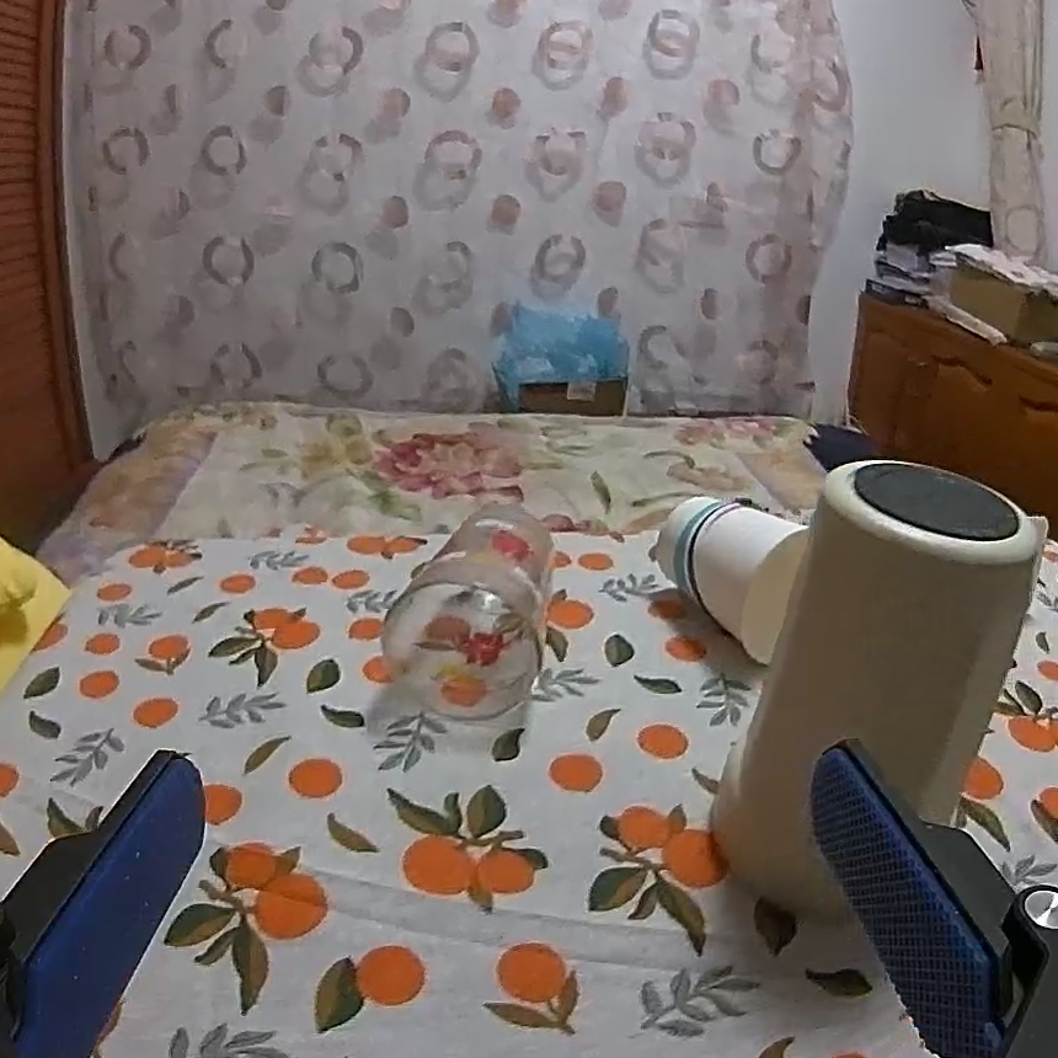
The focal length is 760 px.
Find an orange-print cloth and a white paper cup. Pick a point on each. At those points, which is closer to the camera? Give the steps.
Orange-print cloth: at (459, 1022), depth ≈ 18.6 cm
White paper cup: at (726, 555), depth ≈ 34.7 cm
Compare the depths: 18.6 < 34.7
Closer to the camera: orange-print cloth
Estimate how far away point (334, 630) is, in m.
0.370
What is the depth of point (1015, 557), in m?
0.167
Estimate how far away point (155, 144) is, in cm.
179.3
